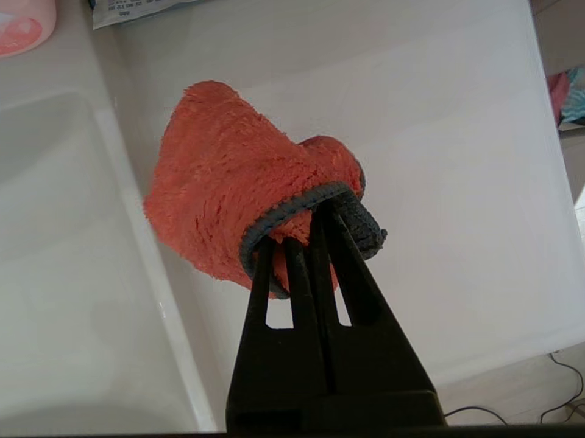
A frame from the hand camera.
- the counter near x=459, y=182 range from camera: 38.0 centimeters.
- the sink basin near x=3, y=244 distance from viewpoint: 40.2 centimeters.
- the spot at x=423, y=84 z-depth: 36.8 centimeters.
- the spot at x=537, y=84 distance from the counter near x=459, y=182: 11.6 centimeters.
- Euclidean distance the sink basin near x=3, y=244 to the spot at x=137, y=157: 21.0 centimeters.
